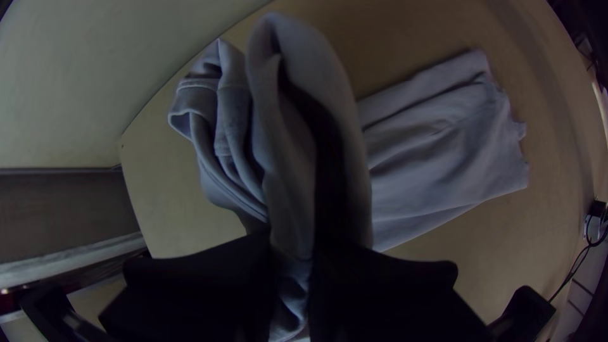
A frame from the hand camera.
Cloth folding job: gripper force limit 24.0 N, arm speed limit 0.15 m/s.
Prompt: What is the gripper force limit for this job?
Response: 24.0 N

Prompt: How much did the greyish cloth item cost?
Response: Can't tell from the photo

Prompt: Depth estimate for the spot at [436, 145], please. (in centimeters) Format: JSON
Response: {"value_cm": 22.0}

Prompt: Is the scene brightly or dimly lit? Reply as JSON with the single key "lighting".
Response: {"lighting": "dim"}

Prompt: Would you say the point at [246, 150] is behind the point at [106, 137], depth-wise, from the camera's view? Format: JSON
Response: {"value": false}

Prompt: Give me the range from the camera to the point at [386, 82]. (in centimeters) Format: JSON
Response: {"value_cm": 24.5}

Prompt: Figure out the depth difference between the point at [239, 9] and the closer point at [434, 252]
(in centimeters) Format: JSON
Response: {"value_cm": 6.1}

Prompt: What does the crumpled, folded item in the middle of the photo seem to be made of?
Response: Soft woven or knitted fabric

